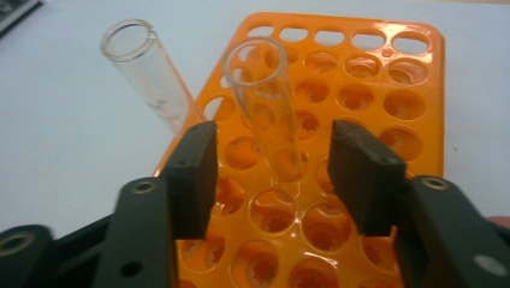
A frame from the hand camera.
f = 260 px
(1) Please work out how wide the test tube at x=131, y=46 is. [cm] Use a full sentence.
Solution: The width of the test tube at x=131, y=46 is 1.4 cm.
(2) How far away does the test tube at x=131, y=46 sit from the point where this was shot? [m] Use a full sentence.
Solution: The distance between the lens and the test tube at x=131, y=46 is 0.073 m.
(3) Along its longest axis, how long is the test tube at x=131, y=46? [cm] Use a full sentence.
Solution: End to end, the test tube at x=131, y=46 spans about 4.0 cm.
